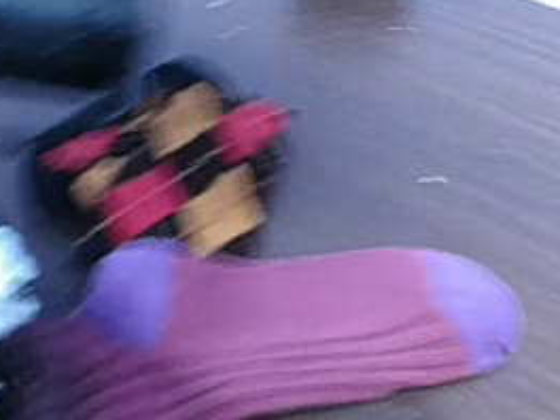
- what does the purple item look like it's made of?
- soft knitted fabric
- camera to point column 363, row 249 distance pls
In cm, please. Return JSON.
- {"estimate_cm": 33.2}
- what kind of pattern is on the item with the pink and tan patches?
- it has an argyle pattern of pink and tan diamonds on a dark background, with thin lines crossing over them.
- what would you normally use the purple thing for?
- wearing on your foot
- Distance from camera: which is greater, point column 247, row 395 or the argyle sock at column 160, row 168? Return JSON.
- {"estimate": "argyle sock at column 160, row 168"}
